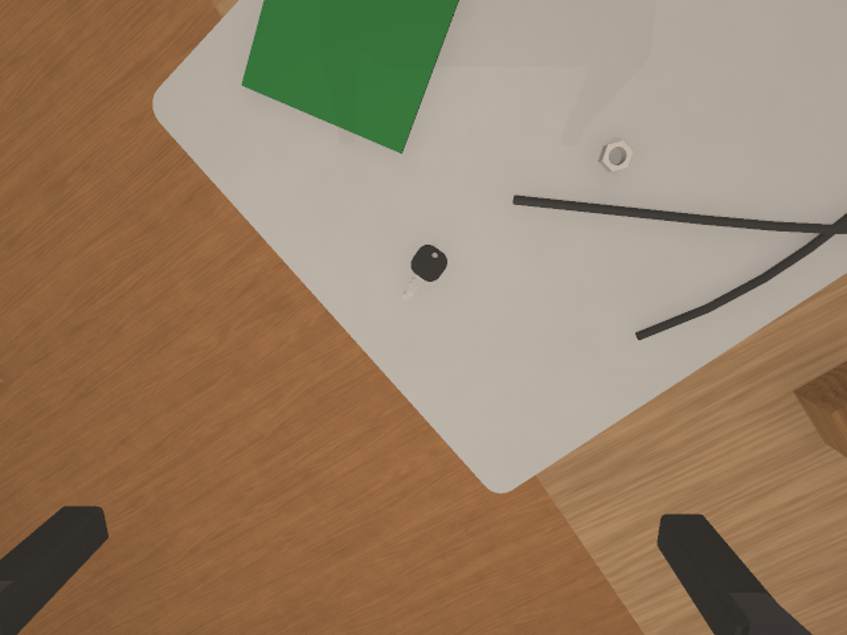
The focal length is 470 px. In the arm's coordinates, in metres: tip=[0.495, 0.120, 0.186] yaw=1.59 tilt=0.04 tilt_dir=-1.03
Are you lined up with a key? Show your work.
Key: pixel (425, 267)
Going straight down, the gripper lands at: (428, 283)
Offset right in the image ≈ -0.002 m
Offset up in the image ≈ 0.011 m
Image right, in the arm's axes = (cos(yaw), sin(yaw)) = (cos(1.59), sin(1.59)) = (-0.019, 1.000)
Image up, in the arm's axes = (-sin(yaw), cos(yaw)) = (-1.000, -0.019)
Move = offset right · image right + offset up · image up = -0.002 · (-0.019, 1.000) + 0.011 · (-1.000, -0.019) = (-0.011, -0.002) m
Target = tip + move = (0.495, 0.120) + (-0.011, -0.002) = (0.484, 0.118) m
Distance to move = √((-0.011)² + (-0.002)²) = 0.011 m
Lined up (within 0.02 m)? 0.011 < 0.02, so yes
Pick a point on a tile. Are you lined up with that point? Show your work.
Tile: pixel (350, 61)
Going straight down, the gripper lands at: (428, 283)
Offset right in the image ≈ -0.046 m
Offset up in the image ≈ 0.136 m
Image right, in the arm's axes = (cos(yaw), sin(yaw)) = (cos(1.59), sin(1.59)) = (-0.019, 1.000)
Image up, in the arm's axes = (-sin(yaw), cos(yaw)) = (-1.000, -0.019)
Move = offset right · image right + offset up · image up = -0.046 · (-0.019, 1.000) + 0.136 · (-1.000, -0.019) = (-0.135, -0.049) m
Target = tip + move = (0.495, 0.120) + (-0.135, -0.049) = (0.360, 0.071) m
Distance to move = √((-0.135)² + (-0.049)²) = 0.144 m
Lined up (within 0.02 m)? 0.144 ≥ 0.02, so no
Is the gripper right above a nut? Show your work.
Nut: pixel (624, 160)
Going straight down, the gripper lands at: (428, 283)
Offset right in the image ≈ 0.121 m
Offset up in the image ≈ 0.079 m
Image right, in the arm's axes = (cos(yaw), sin(yaw)) = (cos(1.59), sin(1.59)) = (-0.019, 1.000)
Image up, in the arm's axes = (-sin(yaw), cos(yaw)) = (-1.000, -0.019)
Move = offset right · image right + offset up · image up = 0.121 · (-0.019, 1.000) + 0.079 · (-1.000, -0.019) = (-0.081, 0.119) m
Target = tip + move = (0.495, 0.120) + (-0.081, 0.119) = (0.414, 0.239) m
Distance to move = √((-0.081)² + 0.119²) = 0.144 m
Lined up (within 0.02 m)? 0.144 ≥ 0.02, so no
